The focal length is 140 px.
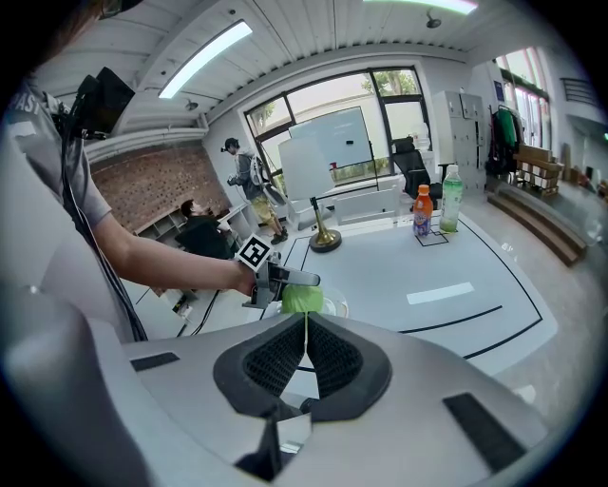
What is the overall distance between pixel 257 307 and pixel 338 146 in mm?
2497

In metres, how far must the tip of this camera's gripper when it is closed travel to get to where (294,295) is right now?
0.21

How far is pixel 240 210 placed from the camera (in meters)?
2.86

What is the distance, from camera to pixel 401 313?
0.26m

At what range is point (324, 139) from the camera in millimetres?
1981

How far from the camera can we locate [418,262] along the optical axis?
34.3 cm

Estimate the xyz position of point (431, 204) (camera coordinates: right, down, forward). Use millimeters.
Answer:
(382, -122, 344)

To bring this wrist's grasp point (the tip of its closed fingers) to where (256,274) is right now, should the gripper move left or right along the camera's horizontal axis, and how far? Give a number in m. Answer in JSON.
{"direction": "left", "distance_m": 0.095}

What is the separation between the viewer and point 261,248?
0.31 m

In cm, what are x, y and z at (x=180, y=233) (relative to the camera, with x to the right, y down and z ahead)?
(-135.7, -11.8, 128.8)

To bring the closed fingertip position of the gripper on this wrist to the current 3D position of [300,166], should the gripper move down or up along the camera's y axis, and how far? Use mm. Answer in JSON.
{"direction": "up", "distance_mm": 275}

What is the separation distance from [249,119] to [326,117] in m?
1.74

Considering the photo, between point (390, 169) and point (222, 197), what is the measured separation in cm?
378.0

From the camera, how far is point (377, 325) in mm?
257

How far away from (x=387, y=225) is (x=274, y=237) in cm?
224.1

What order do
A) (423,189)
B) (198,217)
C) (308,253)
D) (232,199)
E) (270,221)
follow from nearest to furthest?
1. (423,189)
2. (308,253)
3. (198,217)
4. (270,221)
5. (232,199)

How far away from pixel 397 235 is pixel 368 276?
220mm

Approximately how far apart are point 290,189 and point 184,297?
2.68m

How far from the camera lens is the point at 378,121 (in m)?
2.05

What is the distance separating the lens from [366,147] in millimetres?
1944

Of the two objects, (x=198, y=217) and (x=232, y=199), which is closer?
(x=198, y=217)

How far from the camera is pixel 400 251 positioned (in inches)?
15.75

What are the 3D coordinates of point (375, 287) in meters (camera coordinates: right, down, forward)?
(0.179, 0.110, 0.336)

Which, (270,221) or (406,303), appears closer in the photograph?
(406,303)

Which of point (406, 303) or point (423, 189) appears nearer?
point (406, 303)

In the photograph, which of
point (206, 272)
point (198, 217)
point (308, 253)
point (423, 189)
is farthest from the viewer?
point (198, 217)

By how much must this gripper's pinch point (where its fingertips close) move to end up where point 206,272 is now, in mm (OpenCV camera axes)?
(-192, 4, 149)
